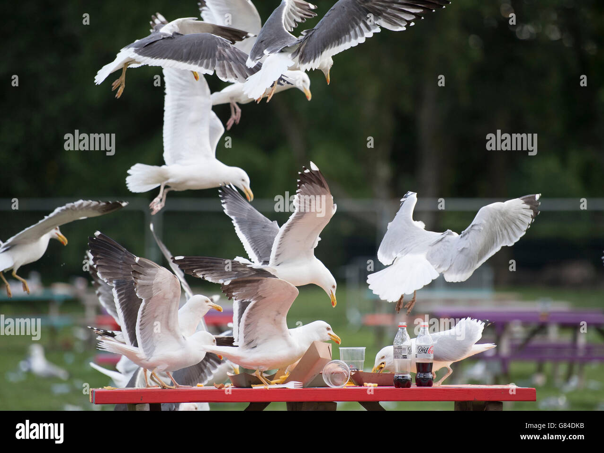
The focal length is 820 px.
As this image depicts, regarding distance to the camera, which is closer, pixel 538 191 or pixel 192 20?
pixel 192 20

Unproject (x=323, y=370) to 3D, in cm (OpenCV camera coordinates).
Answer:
(11, 76, 435)

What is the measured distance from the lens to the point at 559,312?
11.5 meters

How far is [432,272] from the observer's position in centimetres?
462

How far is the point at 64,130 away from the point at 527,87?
43.3 feet

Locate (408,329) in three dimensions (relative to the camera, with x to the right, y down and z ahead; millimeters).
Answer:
(1737, 1679, 13481)

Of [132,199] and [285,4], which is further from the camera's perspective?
[132,199]

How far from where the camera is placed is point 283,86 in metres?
5.27

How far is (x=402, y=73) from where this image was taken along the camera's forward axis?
71.3ft

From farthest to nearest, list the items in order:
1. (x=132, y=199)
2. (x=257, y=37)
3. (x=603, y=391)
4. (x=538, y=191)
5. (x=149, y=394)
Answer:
(x=538, y=191)
(x=132, y=199)
(x=603, y=391)
(x=257, y=37)
(x=149, y=394)

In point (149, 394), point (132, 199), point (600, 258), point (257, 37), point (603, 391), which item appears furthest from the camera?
point (132, 199)

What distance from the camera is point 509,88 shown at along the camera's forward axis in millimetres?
24360

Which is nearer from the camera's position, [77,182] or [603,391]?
[603,391]

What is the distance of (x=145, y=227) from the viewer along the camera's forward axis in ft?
50.3

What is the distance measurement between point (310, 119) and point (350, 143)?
1326 millimetres

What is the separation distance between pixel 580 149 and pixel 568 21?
159 inches

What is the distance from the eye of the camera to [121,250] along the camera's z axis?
15.2ft

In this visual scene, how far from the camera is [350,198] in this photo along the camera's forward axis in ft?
72.4

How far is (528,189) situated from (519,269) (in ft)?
28.2

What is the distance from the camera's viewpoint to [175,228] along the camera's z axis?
15.9m

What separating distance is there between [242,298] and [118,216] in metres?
12.1

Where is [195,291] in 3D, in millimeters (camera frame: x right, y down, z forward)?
(-1759, 1072, 13644)

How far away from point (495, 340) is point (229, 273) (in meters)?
7.07
